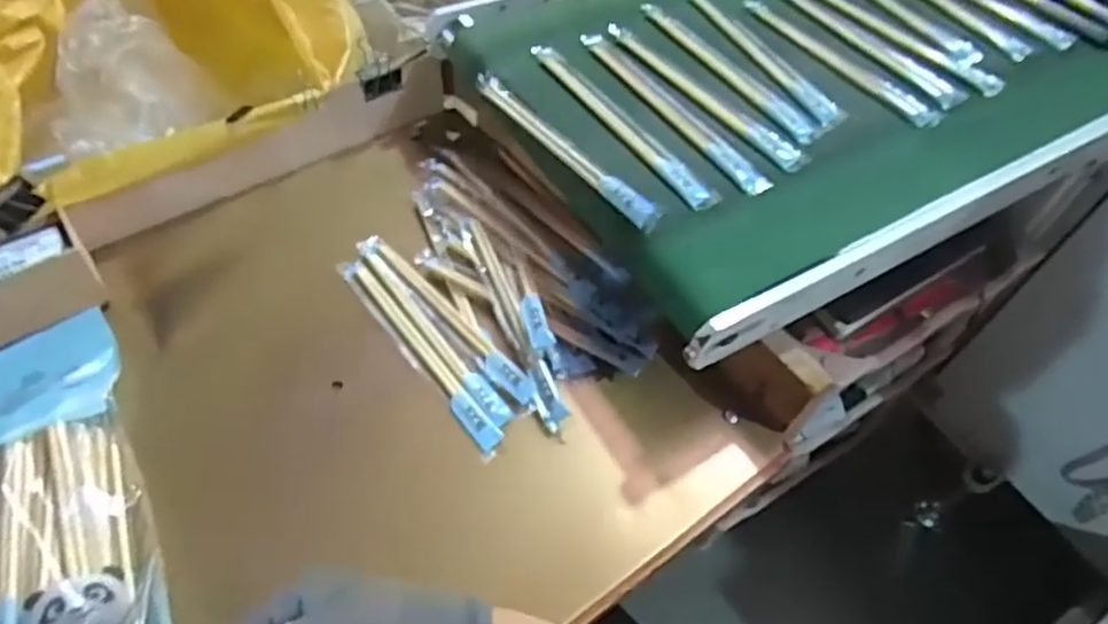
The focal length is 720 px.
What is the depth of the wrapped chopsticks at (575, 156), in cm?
58.8
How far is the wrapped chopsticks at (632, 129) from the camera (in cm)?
60.9
